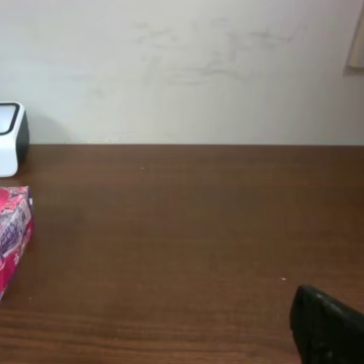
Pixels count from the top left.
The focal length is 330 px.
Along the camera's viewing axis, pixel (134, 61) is 55cm out.
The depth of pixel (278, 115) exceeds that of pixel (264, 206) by 17cm.
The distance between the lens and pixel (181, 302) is 31cm.
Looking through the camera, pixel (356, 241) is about 41cm away.
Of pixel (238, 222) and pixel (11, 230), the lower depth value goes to pixel (11, 230).
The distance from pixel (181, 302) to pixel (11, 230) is 18cm.
